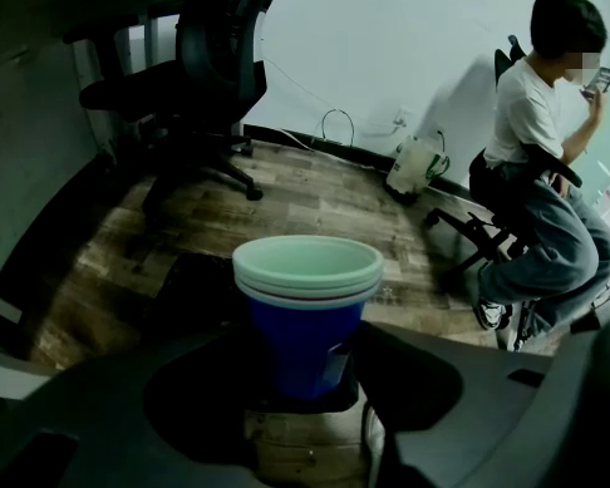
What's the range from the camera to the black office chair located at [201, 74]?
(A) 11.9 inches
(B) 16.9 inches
A
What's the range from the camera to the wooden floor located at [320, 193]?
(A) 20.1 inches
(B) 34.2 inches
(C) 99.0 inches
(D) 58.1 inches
B
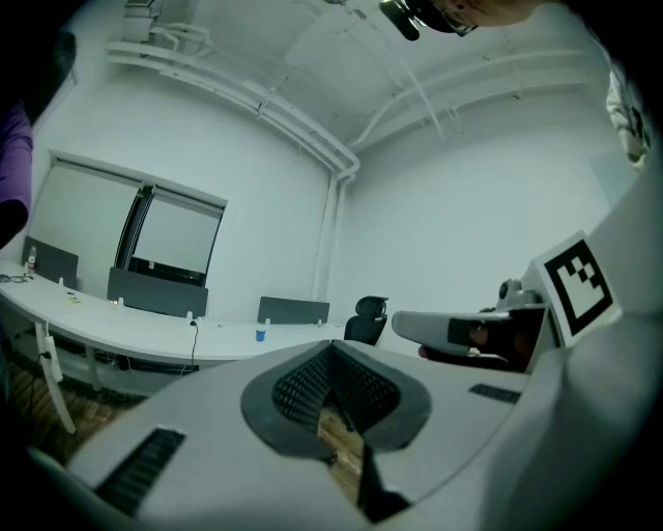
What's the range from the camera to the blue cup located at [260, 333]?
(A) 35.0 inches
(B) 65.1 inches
A
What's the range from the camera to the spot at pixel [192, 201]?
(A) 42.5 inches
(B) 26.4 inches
A
